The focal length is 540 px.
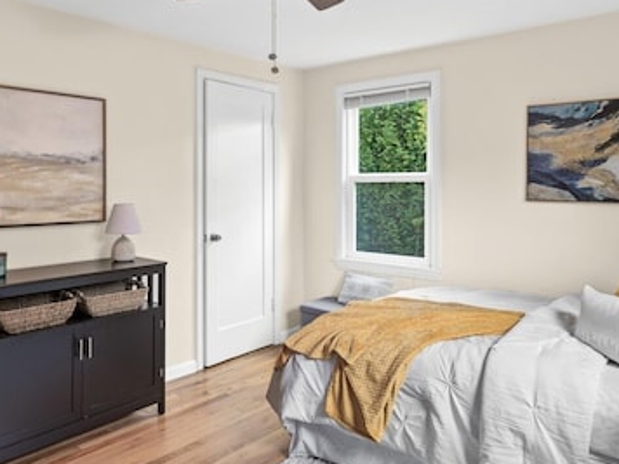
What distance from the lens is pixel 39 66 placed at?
9.79 ft

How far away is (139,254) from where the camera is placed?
359 centimetres

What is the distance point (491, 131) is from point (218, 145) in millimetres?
1954

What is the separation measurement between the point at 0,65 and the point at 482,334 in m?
2.83

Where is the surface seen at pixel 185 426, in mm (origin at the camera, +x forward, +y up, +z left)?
(3149, -1093, 710)

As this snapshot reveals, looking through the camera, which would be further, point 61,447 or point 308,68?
point 308,68

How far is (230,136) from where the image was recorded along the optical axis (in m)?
4.11

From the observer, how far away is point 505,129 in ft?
12.0

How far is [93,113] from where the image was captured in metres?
3.23

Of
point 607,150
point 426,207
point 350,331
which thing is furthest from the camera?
point 426,207

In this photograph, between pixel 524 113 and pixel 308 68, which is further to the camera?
pixel 308 68

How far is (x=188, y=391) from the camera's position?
11.9ft

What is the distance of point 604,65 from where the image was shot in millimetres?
3247

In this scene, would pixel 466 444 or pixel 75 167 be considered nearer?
pixel 466 444

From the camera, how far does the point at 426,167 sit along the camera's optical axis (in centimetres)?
412

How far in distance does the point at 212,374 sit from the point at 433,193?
2080 mm

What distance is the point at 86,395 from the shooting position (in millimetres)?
2865

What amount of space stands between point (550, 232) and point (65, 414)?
3.02 metres

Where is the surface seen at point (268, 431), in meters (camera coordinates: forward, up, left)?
(3.10, -1.10, 0.23)

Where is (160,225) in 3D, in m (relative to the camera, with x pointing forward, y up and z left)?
(3.70, 0.05, 1.03)

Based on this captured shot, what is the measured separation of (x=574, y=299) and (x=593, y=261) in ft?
1.32

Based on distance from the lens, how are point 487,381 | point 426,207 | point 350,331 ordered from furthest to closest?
point 426,207 > point 350,331 > point 487,381

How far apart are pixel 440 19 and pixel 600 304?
190 cm
